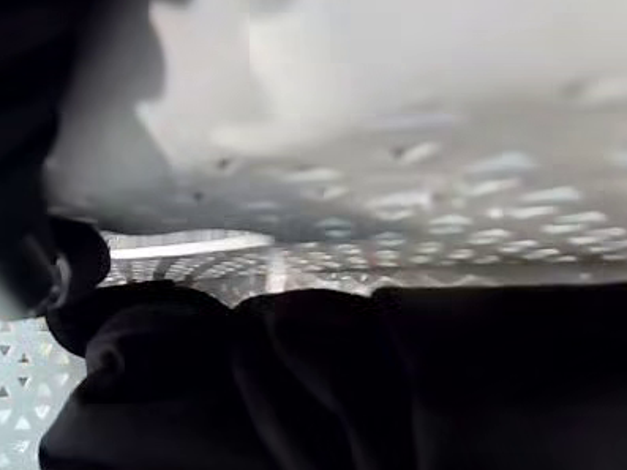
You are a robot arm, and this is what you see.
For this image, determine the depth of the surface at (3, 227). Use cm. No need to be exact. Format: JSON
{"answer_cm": 7}
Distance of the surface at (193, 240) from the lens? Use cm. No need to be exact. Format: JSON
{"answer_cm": 14}
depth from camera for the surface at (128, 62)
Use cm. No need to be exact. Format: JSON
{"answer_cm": 6}
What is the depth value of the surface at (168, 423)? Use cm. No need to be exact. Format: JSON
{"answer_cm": 13}
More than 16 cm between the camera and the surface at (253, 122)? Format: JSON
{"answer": false}
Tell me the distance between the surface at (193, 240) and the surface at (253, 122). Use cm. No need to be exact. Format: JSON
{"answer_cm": 8}
